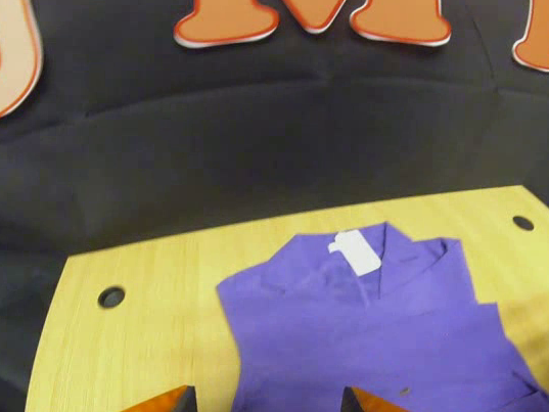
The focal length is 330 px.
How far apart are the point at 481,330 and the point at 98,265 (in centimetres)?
70.6

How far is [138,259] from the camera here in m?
0.598

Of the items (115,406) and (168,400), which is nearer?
(168,400)

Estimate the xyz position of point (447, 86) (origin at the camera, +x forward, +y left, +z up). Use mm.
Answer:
(457, -280, 240)

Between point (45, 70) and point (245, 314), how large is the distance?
1.634ft

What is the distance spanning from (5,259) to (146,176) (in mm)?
409

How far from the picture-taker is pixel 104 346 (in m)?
0.422

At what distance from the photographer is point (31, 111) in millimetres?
358

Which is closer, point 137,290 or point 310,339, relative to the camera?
point 310,339

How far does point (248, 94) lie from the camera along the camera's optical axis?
1.414 ft

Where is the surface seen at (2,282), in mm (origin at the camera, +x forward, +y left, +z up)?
(555, 644, -164)

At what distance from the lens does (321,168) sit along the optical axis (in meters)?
0.570

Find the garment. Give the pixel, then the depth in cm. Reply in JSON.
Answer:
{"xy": [371, 370], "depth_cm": 34.8}

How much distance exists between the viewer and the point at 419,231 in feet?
1.964

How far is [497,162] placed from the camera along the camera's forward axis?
63.6 cm

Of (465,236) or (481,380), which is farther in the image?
(465,236)

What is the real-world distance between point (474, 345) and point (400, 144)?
0.397 meters

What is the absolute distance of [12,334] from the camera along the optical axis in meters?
0.559
